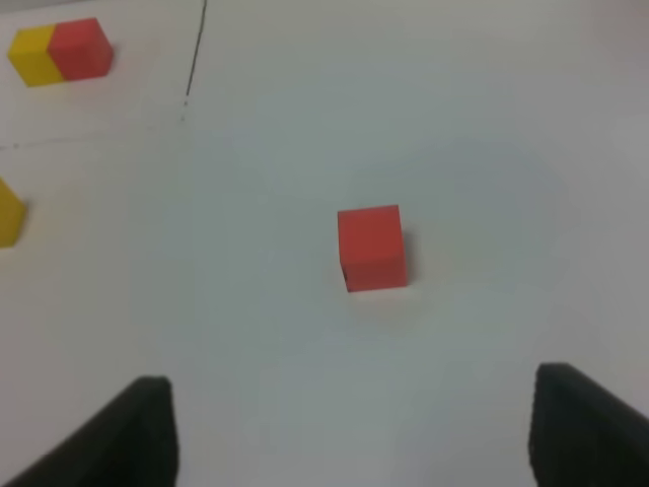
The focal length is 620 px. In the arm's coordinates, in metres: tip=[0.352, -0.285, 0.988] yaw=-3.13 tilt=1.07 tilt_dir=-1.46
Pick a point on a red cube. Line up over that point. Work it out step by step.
Red cube: pixel (371, 248)
Spot straight below the gripper: below the picture
Error right in the picture: about 0.001 m
Error up in the picture: about 0.172 m
Picture right, in the arm's axes = (cos(yaw), sin(yaw)) = (cos(-3.13), sin(-3.13)) = (-1.000, -0.012)
Picture up, in the arm's axes = (-sin(yaw), cos(yaw)) = (0.012, -1.000)
Move = error right * picture right + error up * picture up = 0.001 * (-1.000, -0.012) + 0.172 * (0.012, -1.000) = (0.001, -0.172) m
Target = tip + move = (0.352, -0.285) + (0.001, -0.172) = (0.353, -0.457) m
Length of the move = sqrt(0.001^2 + (-0.172)^2) = 0.172 m
Lined up before moving (within 0.02 m)? 0.172 >= 0.02, so no
